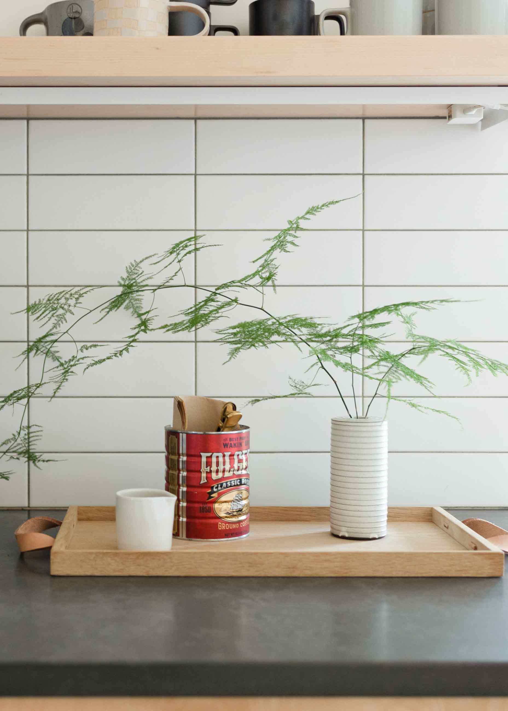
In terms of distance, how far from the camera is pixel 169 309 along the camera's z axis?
1.32 metres

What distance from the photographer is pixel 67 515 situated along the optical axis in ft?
3.69

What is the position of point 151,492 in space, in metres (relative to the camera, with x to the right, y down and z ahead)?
(-0.16, 0.22, 1.02)

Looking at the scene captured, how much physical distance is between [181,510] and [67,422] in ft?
1.32

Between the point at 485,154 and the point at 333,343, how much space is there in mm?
520

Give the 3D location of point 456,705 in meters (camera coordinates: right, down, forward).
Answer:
(0.21, 0.37, 0.68)

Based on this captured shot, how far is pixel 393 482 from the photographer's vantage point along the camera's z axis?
1.33 m

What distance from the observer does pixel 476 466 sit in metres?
1.33

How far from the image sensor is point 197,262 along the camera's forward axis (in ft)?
4.33

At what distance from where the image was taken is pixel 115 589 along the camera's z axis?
875 mm

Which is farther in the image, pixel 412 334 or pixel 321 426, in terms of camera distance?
pixel 321 426

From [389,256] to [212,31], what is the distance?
0.56m

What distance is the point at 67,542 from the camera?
1.03 metres

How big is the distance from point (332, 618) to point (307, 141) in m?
0.93

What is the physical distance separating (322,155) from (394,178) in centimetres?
15

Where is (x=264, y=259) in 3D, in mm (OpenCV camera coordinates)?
(21, -196, 1316)

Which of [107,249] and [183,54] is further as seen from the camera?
[107,249]

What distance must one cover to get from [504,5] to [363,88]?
0.27 m

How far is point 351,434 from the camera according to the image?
3.47ft

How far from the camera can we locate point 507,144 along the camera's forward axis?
1.33 meters

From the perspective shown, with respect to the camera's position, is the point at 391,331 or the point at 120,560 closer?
the point at 120,560
